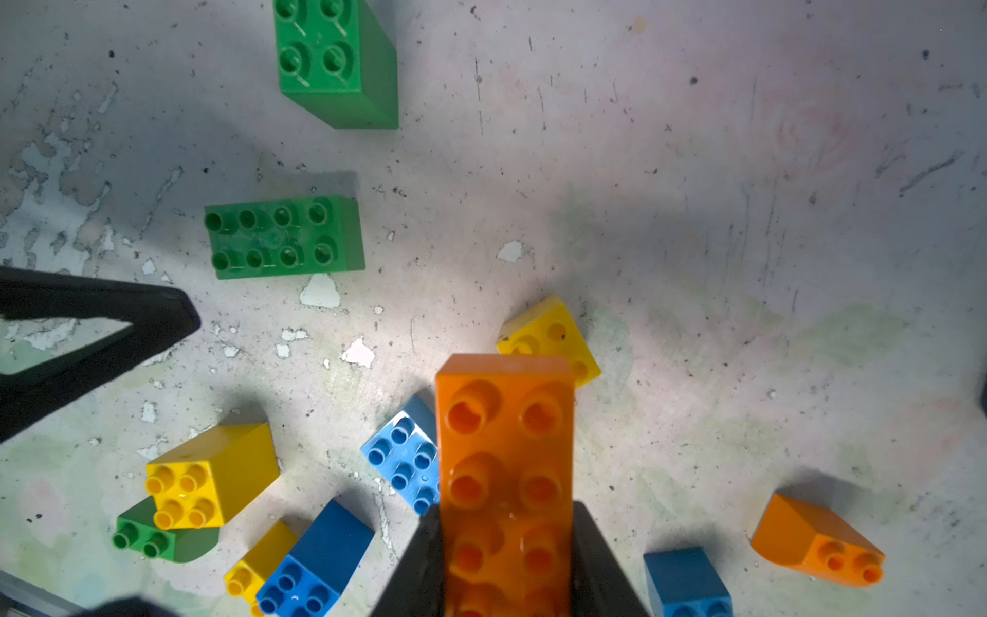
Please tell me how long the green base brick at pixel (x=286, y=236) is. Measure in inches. 2.7
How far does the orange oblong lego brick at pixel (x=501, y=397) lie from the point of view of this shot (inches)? 3.0
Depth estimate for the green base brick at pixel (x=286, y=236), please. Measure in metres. 0.160
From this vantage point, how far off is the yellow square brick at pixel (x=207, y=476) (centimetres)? 15.9
